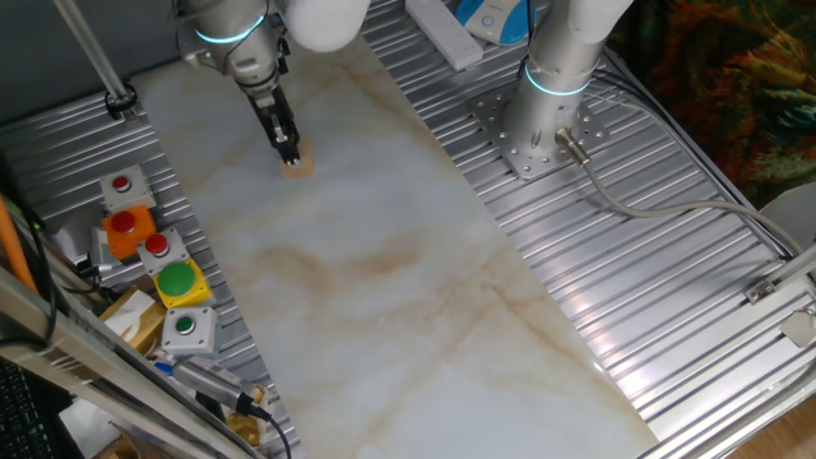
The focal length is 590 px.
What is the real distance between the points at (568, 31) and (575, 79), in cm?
12.1
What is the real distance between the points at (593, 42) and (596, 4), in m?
0.10
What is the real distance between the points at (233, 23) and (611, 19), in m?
0.58
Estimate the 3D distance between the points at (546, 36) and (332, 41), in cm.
43.6
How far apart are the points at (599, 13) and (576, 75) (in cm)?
14.7
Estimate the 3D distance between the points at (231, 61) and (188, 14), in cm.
8.5
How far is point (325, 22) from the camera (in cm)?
69.9
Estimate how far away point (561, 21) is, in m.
0.95
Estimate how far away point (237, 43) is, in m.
0.80
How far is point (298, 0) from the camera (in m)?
0.68
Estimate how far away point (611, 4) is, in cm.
90.5
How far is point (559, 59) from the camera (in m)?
1.01
